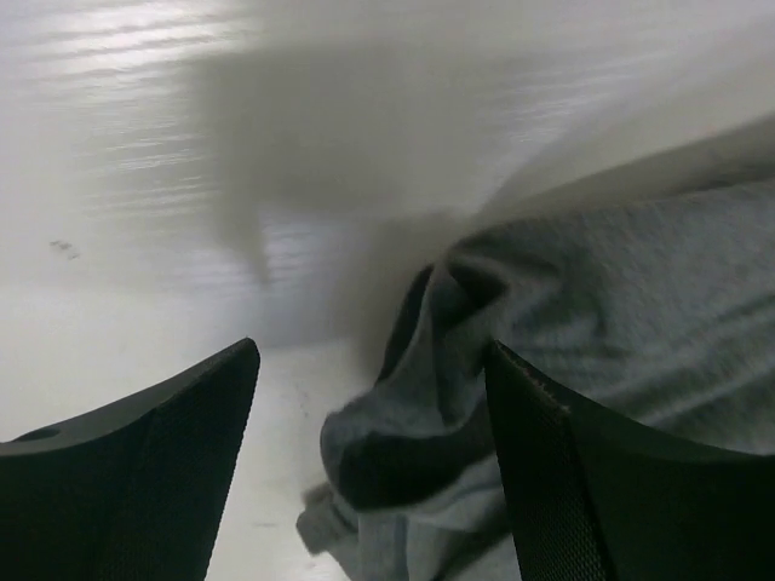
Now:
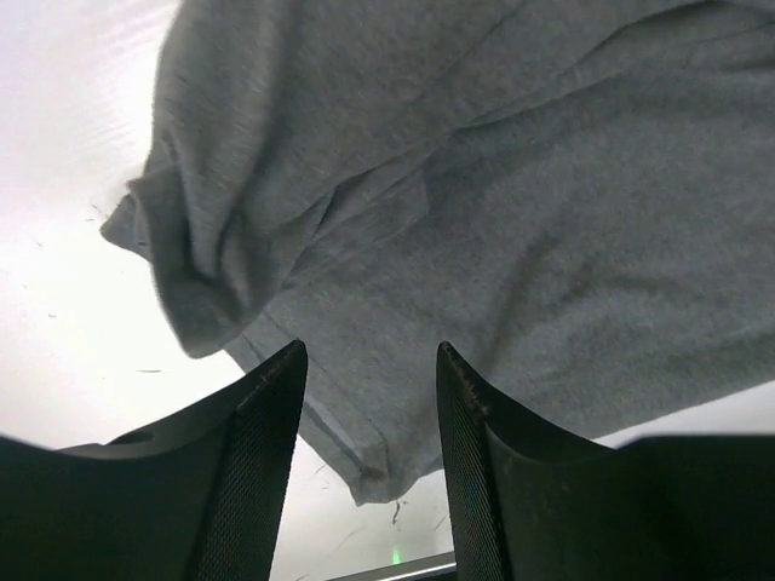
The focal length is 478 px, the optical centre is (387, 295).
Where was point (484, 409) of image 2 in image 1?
on the gripper
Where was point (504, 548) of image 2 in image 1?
on the gripper
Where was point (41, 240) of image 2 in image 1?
hidden
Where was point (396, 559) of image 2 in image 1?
out of view
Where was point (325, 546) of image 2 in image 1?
out of view
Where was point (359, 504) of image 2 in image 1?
out of view
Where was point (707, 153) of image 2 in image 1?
out of view
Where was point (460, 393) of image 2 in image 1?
on the gripper
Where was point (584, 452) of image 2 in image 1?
on the gripper
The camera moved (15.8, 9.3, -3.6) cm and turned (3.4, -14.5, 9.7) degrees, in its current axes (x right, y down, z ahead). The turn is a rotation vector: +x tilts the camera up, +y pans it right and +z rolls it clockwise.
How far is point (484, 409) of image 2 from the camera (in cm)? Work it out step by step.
Same point in image 1: it moves with the camera, so can't triangulate
Depth ≈ 9.1 cm
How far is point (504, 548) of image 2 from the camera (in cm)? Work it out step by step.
Same point in image 1: it moves with the camera, so can't triangulate
Depth ≈ 6.6 cm
